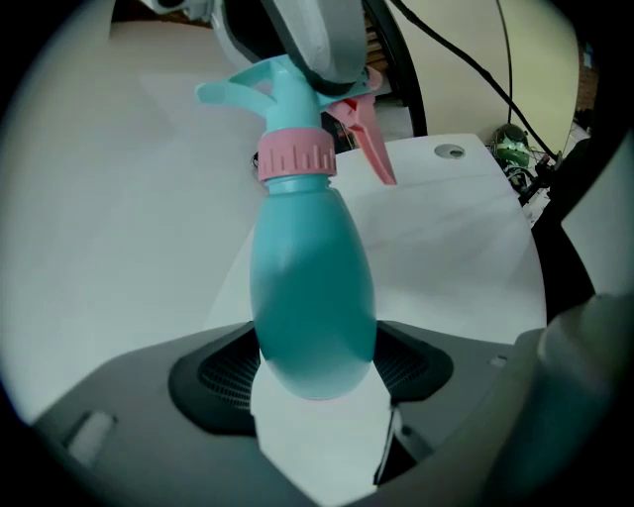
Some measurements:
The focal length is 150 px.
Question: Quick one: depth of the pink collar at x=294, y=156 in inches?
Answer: 2.0

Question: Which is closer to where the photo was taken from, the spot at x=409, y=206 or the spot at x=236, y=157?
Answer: spot at x=409, y=206

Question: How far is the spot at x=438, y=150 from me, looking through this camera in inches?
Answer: 9.2

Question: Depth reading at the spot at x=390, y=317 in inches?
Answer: 6.1

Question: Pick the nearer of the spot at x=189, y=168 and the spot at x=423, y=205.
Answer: spot at x=423, y=205

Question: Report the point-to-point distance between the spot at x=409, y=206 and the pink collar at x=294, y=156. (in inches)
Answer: 8.8

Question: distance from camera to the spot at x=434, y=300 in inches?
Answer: 5.4

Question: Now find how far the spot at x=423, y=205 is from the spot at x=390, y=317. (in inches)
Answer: 6.8

